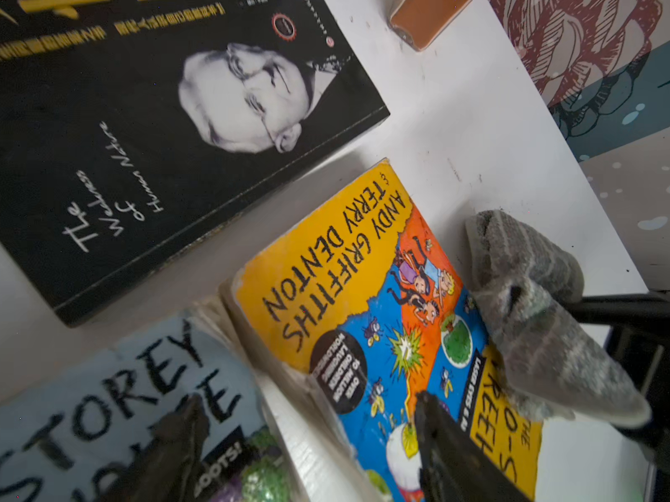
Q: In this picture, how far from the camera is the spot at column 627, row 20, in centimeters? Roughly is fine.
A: 34 centimeters.
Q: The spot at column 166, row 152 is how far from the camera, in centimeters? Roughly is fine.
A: 12 centimeters.
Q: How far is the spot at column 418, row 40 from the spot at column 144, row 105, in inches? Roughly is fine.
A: 9 inches.
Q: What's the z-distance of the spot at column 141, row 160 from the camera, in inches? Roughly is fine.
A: 4 inches.
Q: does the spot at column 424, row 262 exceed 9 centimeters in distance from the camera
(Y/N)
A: Y.
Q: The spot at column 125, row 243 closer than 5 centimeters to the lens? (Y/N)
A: N.
